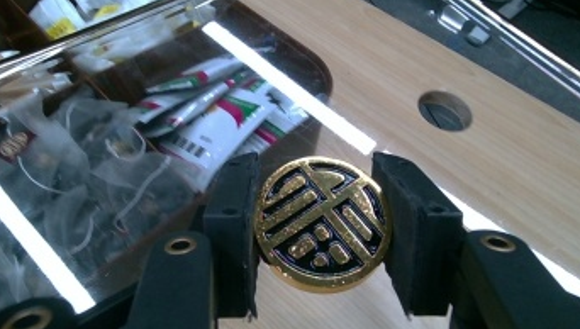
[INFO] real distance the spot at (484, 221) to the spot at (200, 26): 26.2 centimeters
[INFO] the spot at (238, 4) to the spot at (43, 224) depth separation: 10.4 centimeters
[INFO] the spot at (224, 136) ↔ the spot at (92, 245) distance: 9.4 centimeters
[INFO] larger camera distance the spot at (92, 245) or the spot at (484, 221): the spot at (484, 221)
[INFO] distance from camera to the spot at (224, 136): 23.0 centimeters
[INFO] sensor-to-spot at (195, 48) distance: 29.3 centimeters
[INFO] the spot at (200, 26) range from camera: 28.9 centimeters
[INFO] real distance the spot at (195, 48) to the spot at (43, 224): 17.3 centimeters
